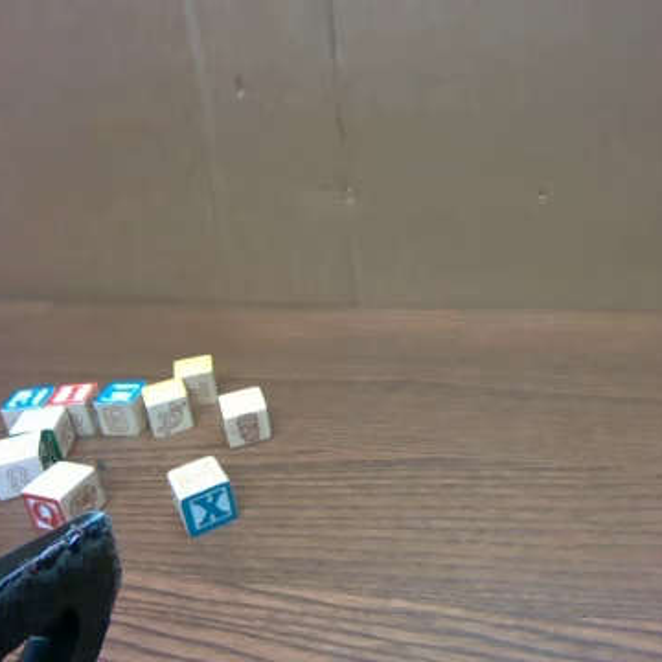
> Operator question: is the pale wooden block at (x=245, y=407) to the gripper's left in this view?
yes
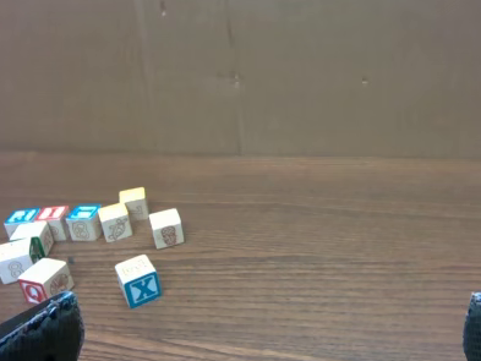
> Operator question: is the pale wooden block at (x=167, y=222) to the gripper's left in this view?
yes
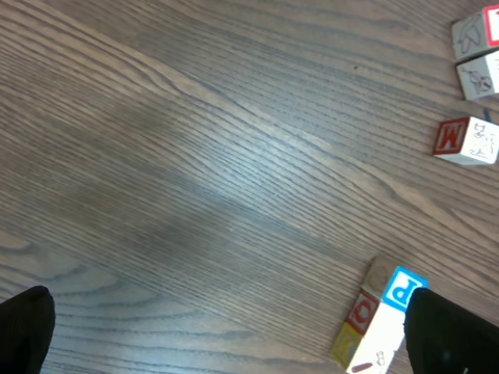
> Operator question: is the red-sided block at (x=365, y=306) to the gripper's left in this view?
no
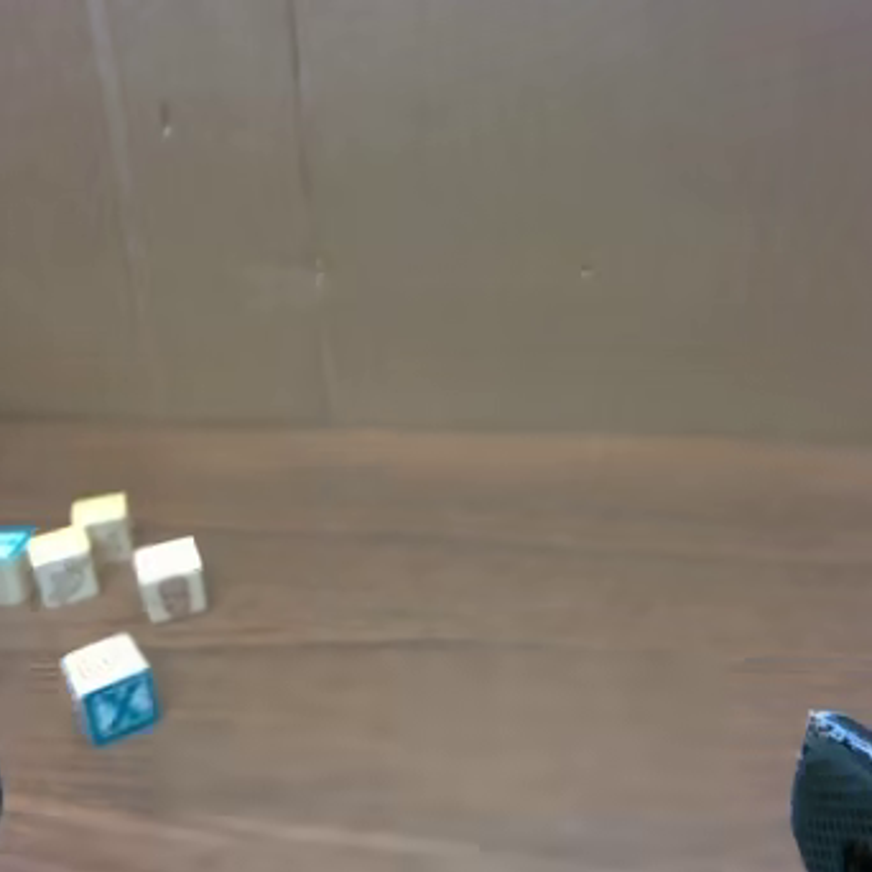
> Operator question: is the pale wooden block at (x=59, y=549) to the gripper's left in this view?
yes
